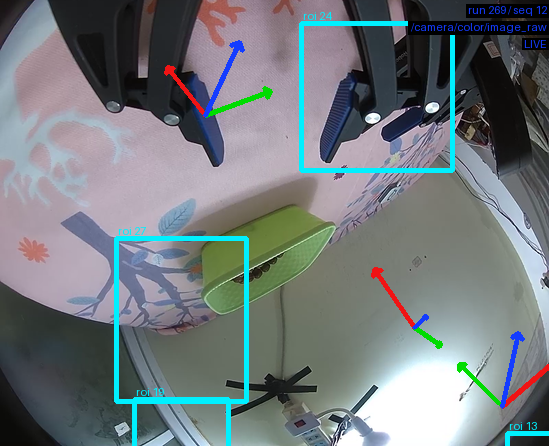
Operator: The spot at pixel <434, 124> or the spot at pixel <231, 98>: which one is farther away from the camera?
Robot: The spot at pixel <434, 124>.
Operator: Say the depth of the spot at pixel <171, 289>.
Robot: Roughly 10.0 inches.
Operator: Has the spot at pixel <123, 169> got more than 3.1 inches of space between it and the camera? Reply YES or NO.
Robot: YES
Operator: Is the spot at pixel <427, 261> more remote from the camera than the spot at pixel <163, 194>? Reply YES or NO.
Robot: YES
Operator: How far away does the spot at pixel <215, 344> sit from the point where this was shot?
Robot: The depth is 16.3 inches.
